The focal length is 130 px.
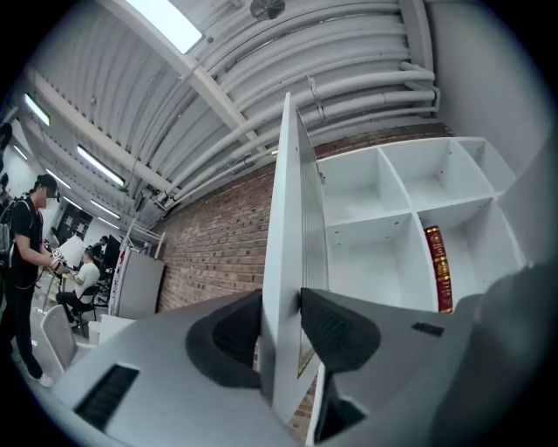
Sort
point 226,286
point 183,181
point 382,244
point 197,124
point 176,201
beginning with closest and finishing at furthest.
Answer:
1. point 382,244
2. point 226,286
3. point 197,124
4. point 183,181
5. point 176,201

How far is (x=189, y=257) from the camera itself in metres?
1.292

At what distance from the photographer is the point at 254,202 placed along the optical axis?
3.771 ft

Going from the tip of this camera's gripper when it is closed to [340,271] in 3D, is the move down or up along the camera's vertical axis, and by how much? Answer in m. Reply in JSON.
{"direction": "down", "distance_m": 0.148}

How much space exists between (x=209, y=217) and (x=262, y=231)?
863mm

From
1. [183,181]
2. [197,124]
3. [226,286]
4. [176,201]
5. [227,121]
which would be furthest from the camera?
[176,201]

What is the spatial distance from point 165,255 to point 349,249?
8.163ft

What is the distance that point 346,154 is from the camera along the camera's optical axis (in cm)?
48.6

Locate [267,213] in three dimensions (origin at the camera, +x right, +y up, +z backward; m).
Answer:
(-0.097, 0.080, -1.009)

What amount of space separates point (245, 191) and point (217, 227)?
0.463 metres

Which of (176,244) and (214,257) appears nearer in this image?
(214,257)

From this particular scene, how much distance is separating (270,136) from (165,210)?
2.691m

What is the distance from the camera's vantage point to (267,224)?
0.958 m

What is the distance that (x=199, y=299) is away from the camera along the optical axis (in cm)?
95.0

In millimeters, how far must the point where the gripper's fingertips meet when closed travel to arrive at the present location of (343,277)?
499

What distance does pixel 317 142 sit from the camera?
1.071 m

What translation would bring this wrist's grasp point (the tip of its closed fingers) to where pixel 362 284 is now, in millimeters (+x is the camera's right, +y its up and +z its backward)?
(325, -191, -346)

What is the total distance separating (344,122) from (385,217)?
974 millimetres

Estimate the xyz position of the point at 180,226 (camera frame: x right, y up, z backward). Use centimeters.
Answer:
(-161.3, -4.3, -183.6)

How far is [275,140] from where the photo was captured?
110.2cm

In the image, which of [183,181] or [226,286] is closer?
[226,286]

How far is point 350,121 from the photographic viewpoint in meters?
0.827

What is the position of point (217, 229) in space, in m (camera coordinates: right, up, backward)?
(-0.624, -0.053, -1.247)

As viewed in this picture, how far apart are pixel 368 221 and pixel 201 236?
1519mm

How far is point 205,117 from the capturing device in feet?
3.784

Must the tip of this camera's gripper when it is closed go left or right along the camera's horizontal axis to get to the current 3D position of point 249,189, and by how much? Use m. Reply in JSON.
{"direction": "left", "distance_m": 0.312}

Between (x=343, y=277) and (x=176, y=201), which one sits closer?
(x=343, y=277)
